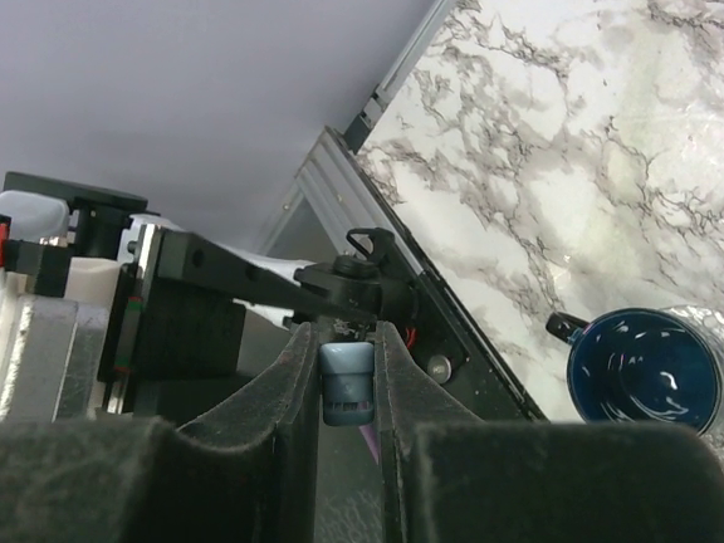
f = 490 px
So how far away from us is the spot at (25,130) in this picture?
21 inches, roughly.
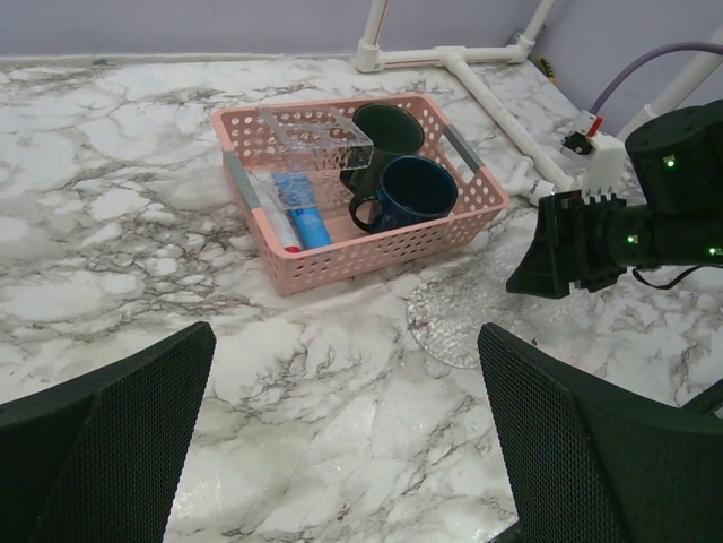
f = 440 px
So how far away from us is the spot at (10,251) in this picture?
16 inches, roughly.
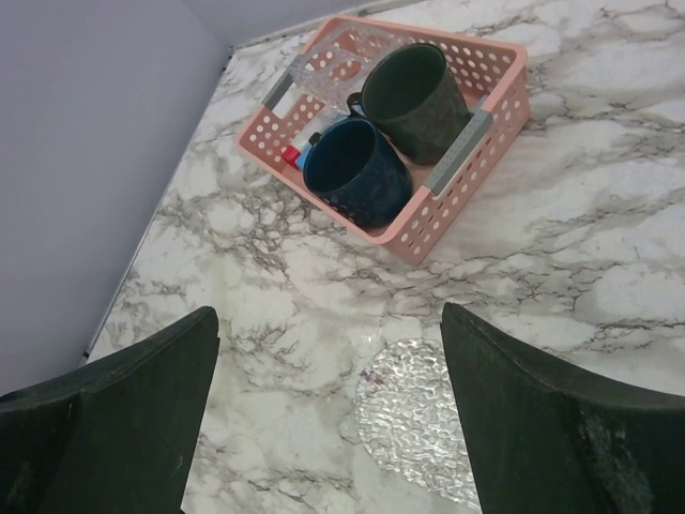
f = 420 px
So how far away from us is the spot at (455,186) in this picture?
15 inches, roughly.
